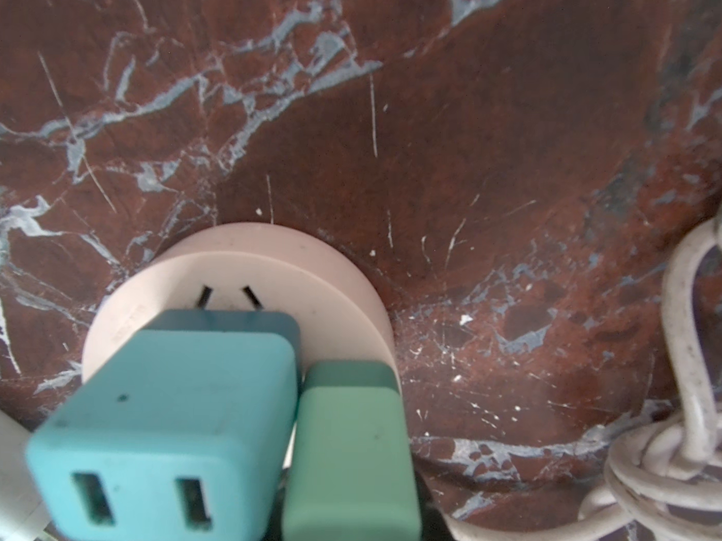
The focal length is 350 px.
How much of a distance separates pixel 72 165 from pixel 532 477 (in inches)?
8.48

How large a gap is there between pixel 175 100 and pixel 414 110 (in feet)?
0.23

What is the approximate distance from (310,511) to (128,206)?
106 mm

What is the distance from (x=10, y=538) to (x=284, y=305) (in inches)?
5.76

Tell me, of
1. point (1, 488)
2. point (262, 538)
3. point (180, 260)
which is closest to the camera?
point (262, 538)

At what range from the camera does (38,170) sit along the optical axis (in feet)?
0.36

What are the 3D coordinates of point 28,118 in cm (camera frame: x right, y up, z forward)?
(-10.3, 4.4, 10.5)

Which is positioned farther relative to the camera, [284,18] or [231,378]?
[284,18]

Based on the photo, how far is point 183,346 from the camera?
0.07m

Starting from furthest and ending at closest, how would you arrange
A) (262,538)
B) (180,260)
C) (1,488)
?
(1,488), (180,260), (262,538)

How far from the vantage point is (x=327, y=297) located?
0.10m

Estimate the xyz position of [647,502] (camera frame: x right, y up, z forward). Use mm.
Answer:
(101, -77, 125)

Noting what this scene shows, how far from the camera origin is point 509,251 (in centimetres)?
12.3

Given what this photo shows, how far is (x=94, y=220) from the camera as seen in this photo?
115 mm

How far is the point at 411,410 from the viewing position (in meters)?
0.14

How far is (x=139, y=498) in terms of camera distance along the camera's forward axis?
5.6cm

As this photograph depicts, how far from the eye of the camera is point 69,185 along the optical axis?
111 mm

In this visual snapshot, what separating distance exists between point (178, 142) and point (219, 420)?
3.38 inches

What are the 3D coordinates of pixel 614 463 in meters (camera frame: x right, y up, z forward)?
(0.095, -0.068, 0.132)

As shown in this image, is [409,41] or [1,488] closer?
[409,41]

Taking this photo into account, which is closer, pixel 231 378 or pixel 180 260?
pixel 231 378

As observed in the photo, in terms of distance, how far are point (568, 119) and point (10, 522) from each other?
0.24 metres

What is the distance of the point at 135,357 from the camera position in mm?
71
